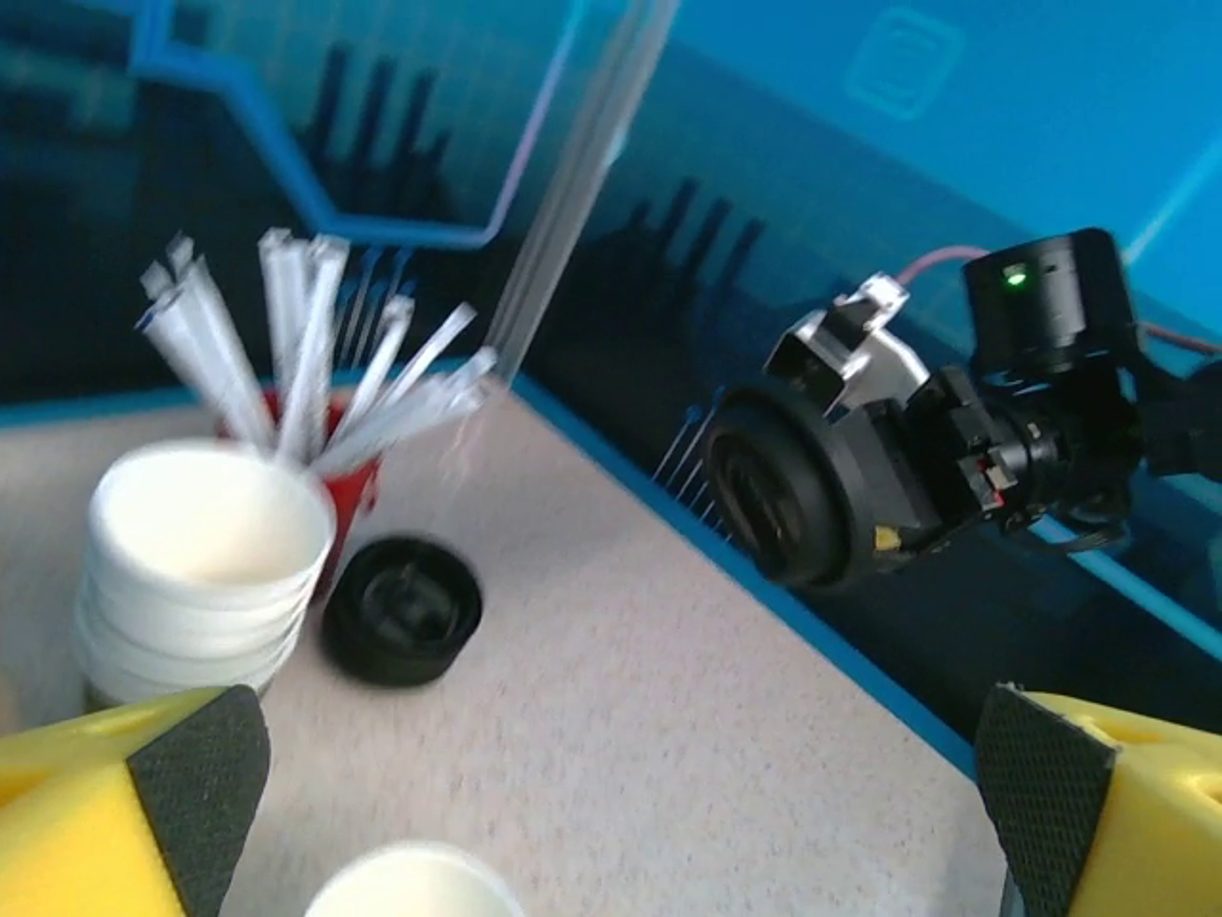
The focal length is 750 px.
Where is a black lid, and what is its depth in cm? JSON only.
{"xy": [405, 606], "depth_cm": 46.7}
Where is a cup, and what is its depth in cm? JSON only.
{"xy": [430, 879], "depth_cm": 29.1}
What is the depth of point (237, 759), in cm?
8.8
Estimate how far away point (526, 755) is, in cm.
47.8
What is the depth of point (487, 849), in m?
0.416
